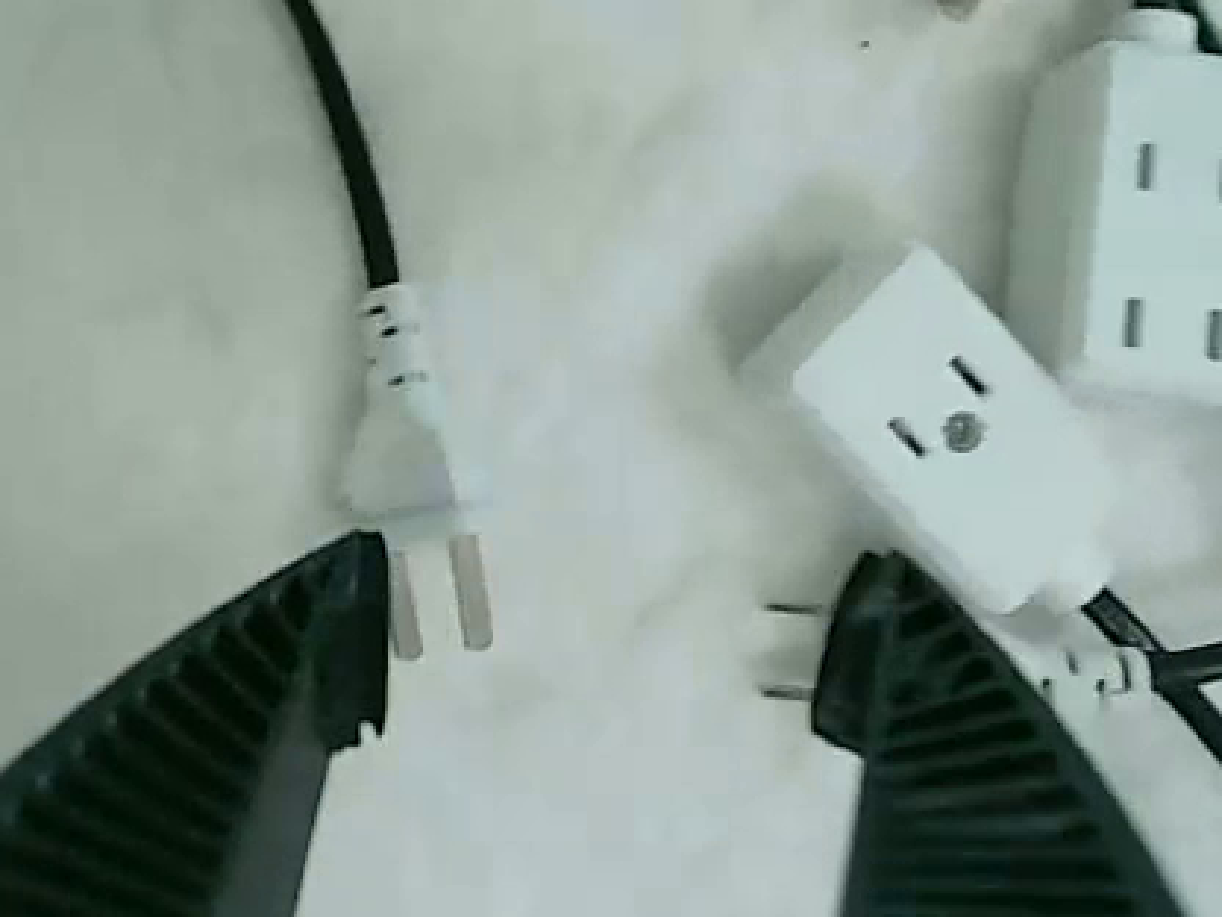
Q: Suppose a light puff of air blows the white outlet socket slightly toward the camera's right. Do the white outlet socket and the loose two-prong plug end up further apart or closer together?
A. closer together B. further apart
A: B
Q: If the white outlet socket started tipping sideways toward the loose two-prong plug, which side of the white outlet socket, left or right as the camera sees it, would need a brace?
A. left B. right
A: A
